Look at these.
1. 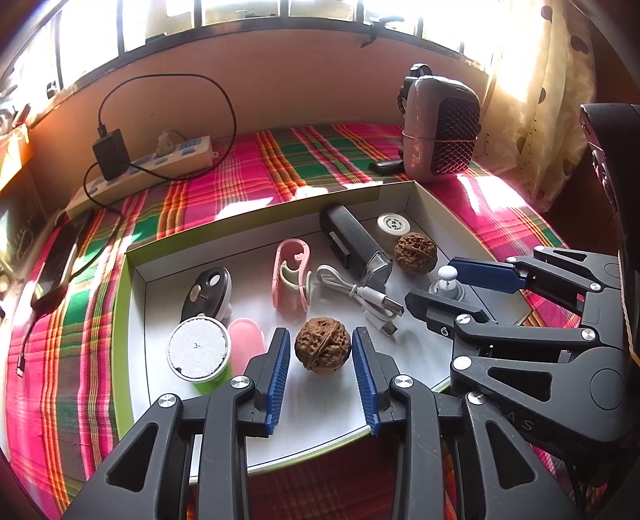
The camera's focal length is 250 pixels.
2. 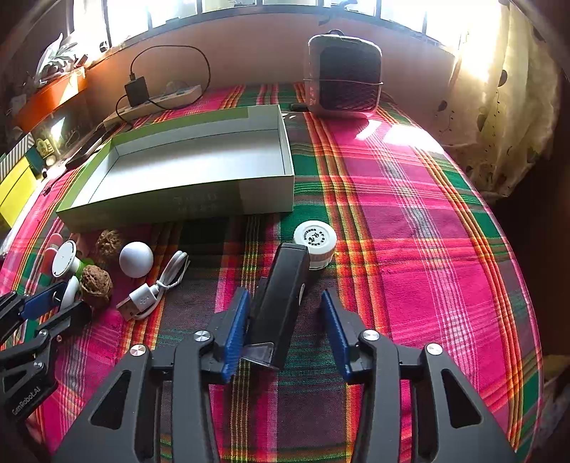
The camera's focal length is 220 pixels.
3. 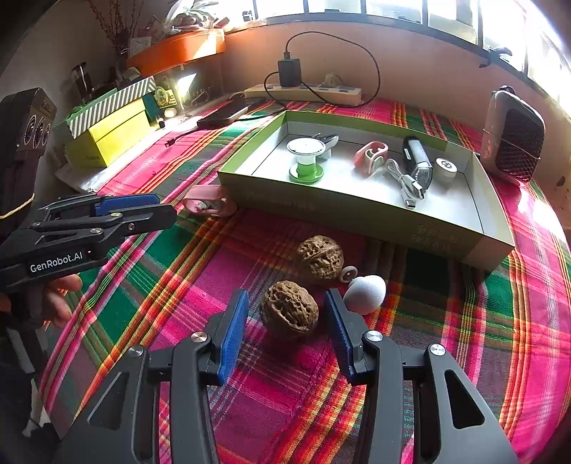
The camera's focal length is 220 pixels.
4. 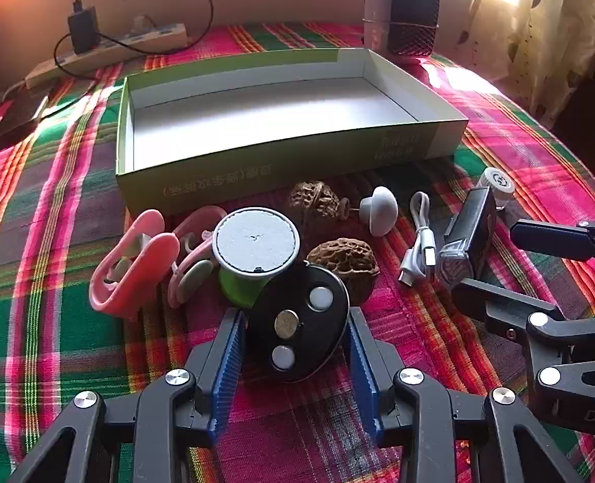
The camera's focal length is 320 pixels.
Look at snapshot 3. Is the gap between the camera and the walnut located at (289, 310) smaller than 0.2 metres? Yes
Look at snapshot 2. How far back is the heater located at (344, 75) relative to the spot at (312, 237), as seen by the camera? 0.095 metres
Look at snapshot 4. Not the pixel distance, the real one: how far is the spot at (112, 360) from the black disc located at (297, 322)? 0.084 metres
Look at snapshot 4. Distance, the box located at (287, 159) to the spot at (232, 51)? 0.281 metres
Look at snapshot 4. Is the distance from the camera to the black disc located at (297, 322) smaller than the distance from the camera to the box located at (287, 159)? Yes
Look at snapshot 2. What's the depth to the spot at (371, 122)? 0.292 metres
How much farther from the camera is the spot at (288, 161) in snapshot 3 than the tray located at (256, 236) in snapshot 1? 0.048 metres
